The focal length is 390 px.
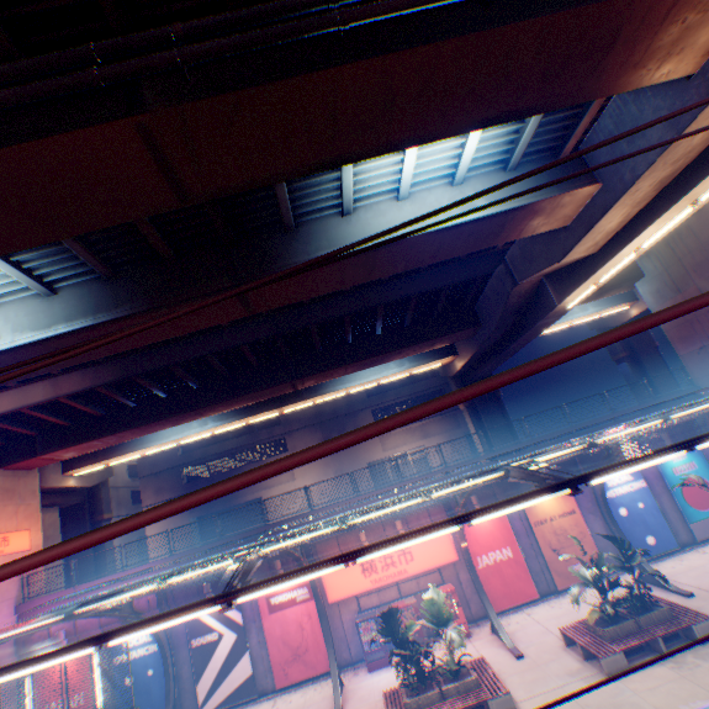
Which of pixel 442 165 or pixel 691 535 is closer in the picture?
pixel 442 165

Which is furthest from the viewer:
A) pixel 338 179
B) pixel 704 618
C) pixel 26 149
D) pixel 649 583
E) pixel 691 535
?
pixel 691 535

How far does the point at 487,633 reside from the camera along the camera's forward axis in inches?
694

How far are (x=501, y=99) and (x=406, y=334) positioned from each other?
15188 mm

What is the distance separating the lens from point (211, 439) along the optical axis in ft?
140

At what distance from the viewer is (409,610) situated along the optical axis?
18.4m

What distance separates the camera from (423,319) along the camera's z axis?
22940mm

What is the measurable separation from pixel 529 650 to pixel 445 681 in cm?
416

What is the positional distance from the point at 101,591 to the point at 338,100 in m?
15.9

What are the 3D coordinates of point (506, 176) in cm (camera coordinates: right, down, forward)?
(464, -546, 1232)

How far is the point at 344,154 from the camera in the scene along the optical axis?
799 centimetres

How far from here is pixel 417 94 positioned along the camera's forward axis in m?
7.23

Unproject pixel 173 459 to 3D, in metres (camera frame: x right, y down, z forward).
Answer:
(-19.19, 11.07, 40.97)

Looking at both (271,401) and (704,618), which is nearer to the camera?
(704,618)

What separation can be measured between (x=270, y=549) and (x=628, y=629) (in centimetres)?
1249

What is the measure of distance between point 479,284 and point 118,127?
61.5 feet

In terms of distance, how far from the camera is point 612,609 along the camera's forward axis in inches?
525

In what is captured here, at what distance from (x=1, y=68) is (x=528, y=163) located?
501 inches

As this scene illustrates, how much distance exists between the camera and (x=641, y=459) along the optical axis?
26.0 ft

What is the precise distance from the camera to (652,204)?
40.6ft

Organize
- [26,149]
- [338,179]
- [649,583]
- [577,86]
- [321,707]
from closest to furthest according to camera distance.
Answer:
[26,149], [577,86], [338,179], [321,707], [649,583]

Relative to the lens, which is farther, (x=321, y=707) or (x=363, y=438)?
(x=321, y=707)

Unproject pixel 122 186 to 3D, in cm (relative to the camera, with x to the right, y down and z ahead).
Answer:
(-420, -303, 700)
